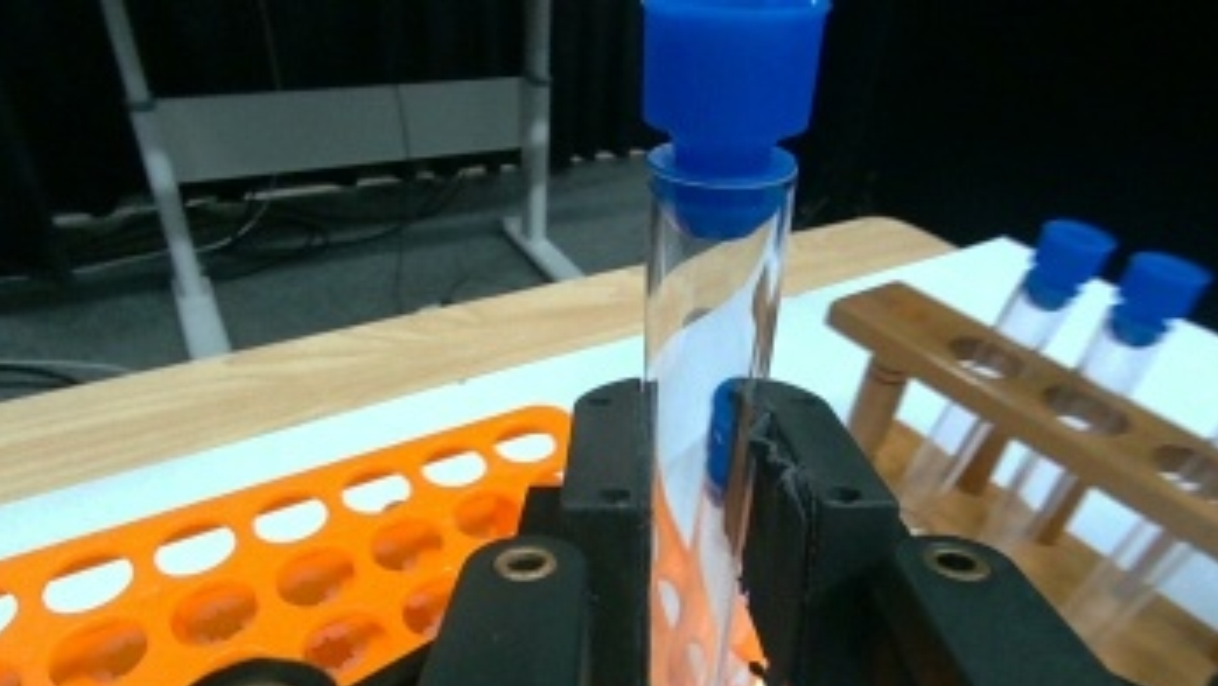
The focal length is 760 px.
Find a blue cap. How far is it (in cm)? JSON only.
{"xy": [1160, 285], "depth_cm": 17.8}
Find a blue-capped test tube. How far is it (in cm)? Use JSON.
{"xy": [729, 50], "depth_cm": 5.3}
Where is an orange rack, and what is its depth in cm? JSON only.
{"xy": [47, 645], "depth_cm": 15.9}
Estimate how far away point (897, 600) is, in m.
0.069
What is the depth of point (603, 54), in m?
2.193
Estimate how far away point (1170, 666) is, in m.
0.223
